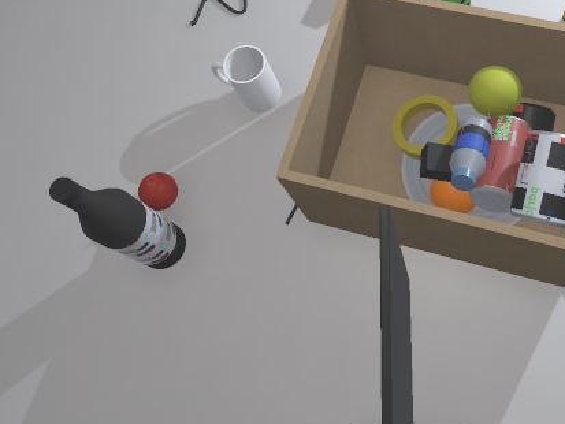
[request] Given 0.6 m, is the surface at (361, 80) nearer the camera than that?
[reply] No.
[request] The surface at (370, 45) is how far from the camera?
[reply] 1.030 m.
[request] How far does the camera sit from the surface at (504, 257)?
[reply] 0.873 m.
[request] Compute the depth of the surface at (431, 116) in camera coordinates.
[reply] 1.024 m.
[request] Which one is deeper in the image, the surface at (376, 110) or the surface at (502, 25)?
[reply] The surface at (376, 110).
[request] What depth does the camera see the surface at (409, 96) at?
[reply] 1.065 m.
